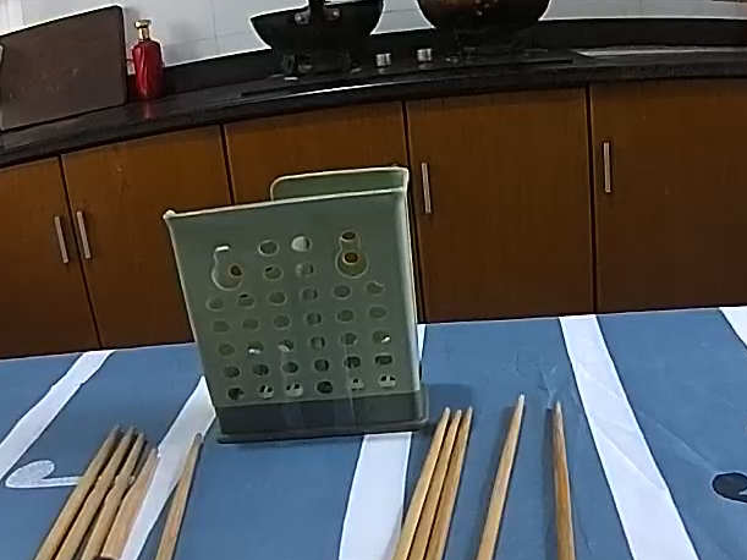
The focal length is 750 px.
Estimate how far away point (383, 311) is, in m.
0.409
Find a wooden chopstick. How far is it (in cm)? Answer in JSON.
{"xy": [496, 505], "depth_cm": 35.6}
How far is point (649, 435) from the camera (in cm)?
41.0
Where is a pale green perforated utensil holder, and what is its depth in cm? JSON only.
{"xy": [300, 284], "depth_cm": 39.7}
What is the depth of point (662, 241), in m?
1.596
